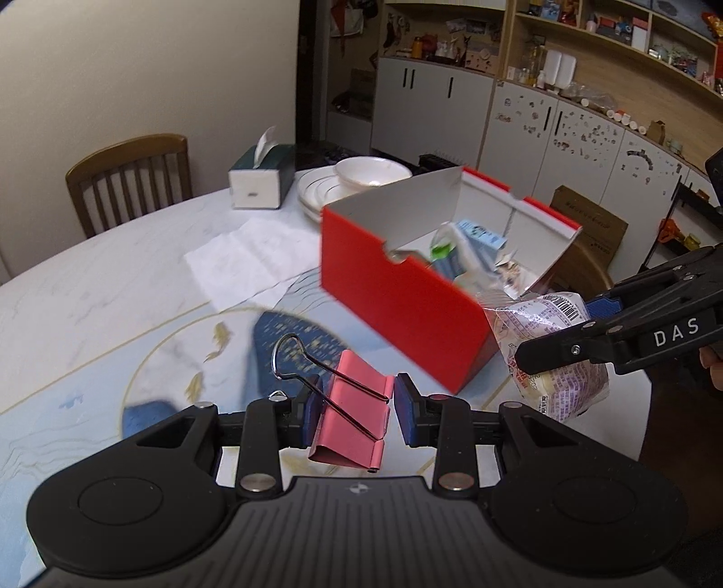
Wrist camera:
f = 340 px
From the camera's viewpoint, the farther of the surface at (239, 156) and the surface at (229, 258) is the surface at (239, 156).
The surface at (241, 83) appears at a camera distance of 1009 millimeters.
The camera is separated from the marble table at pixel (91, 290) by 372 millimeters.
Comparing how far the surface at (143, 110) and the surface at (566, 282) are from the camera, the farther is the surface at (143, 110).
